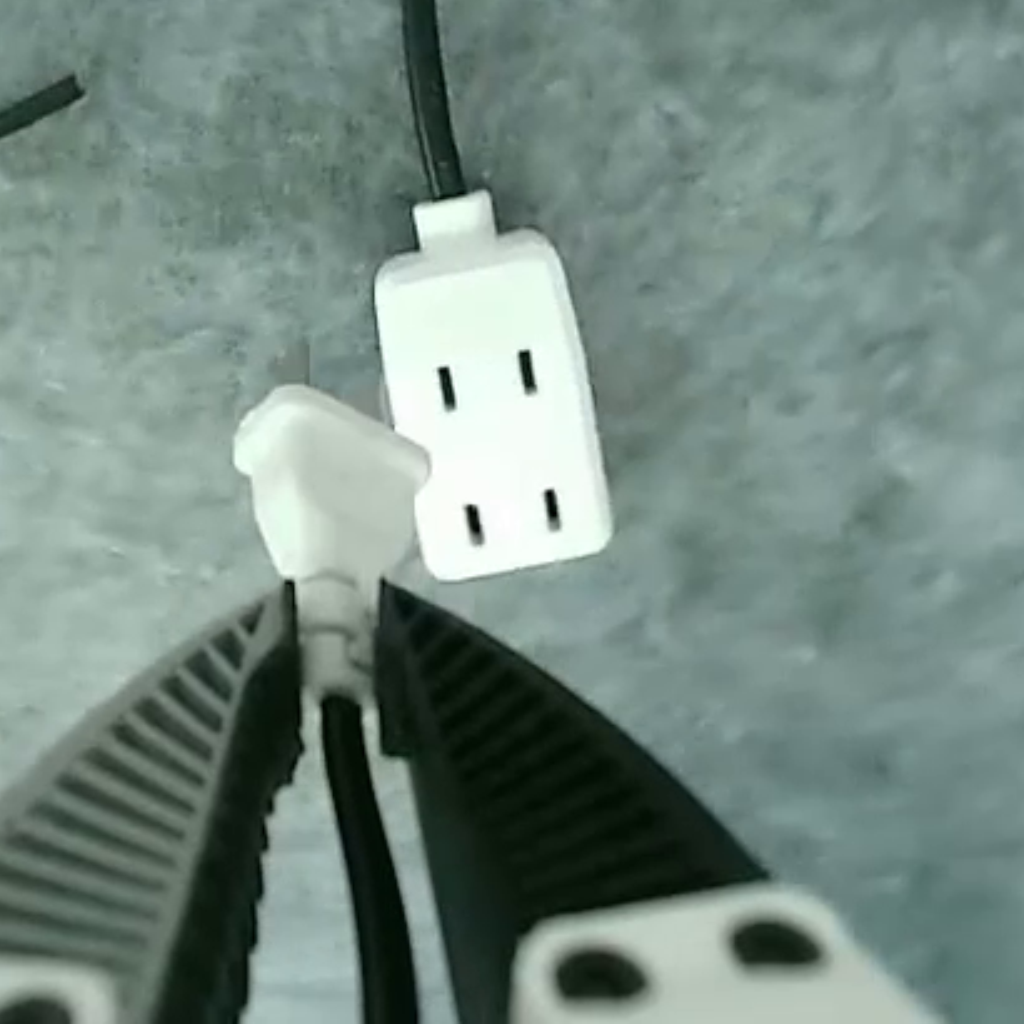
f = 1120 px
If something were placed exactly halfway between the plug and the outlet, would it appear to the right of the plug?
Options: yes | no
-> yes
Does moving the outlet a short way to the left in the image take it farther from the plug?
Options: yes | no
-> no
